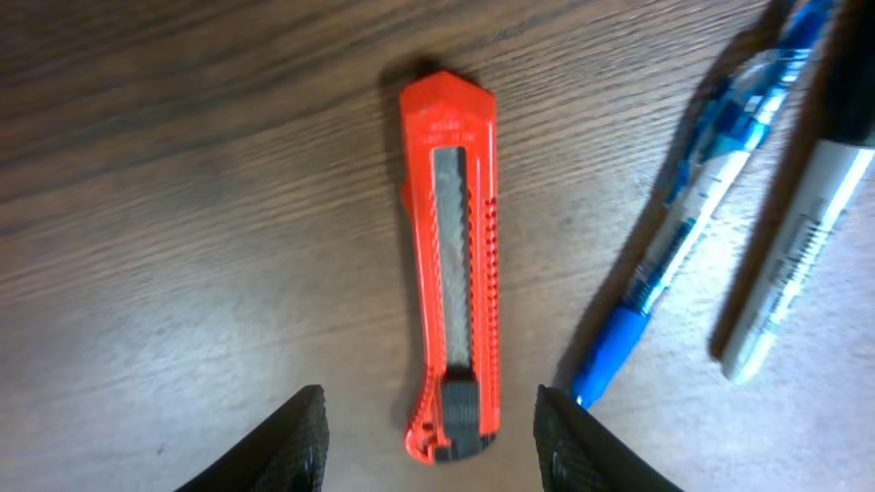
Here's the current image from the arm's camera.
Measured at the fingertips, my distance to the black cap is 13.0 cm.
